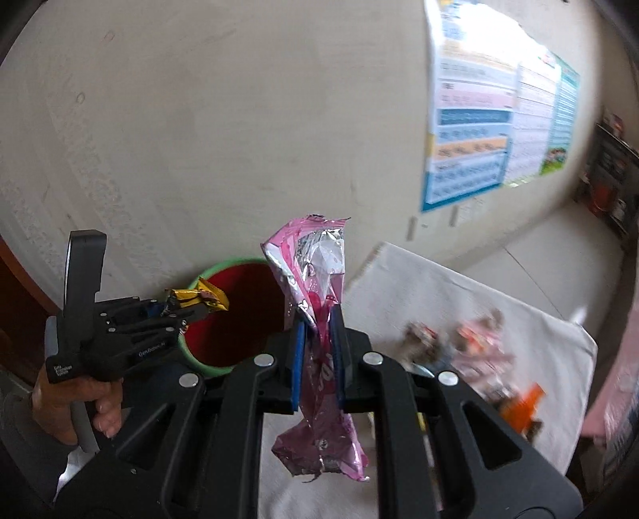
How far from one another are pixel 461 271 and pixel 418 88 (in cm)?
80.2

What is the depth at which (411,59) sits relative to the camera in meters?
0.335

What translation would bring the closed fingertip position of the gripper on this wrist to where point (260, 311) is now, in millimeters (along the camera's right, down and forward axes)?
(-133, 103, 414)

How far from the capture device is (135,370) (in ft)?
0.394

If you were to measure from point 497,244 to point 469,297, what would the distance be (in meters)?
0.836

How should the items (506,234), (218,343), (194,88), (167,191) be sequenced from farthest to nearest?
1. (506,234)
2. (218,343)
3. (167,191)
4. (194,88)

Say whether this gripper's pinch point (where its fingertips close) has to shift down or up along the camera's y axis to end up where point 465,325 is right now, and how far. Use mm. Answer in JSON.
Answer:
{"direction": "down", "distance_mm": 75}

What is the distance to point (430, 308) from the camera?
367 millimetres

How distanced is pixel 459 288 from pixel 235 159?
0.451 metres

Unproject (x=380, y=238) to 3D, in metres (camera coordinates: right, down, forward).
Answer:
(0.164, -0.032, 0.635)

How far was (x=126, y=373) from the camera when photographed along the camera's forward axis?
0.379ft

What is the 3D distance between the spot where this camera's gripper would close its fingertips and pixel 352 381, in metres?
0.061

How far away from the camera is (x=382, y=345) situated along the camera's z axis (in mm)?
338

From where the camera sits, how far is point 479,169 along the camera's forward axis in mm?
587

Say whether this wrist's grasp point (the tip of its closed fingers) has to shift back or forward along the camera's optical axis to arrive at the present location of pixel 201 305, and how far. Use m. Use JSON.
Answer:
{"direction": "forward", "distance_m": 0.097}

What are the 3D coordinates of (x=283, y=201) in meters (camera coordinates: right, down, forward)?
(-0.067, -0.097, 0.469)

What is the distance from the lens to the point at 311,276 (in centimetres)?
12.1

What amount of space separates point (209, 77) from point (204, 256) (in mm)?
358

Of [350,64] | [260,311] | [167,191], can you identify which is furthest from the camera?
[260,311]

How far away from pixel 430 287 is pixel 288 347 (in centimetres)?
37.2

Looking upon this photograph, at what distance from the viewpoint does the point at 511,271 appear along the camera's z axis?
878 mm

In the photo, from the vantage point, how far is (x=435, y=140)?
0.478 m

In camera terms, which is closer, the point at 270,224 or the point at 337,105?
the point at 337,105

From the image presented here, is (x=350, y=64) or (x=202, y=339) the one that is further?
(x=202, y=339)

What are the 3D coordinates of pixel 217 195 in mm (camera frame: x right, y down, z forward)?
(-182, -100, 412)

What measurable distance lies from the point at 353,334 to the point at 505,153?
2.768 feet

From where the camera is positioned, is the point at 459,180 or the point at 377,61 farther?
the point at 459,180
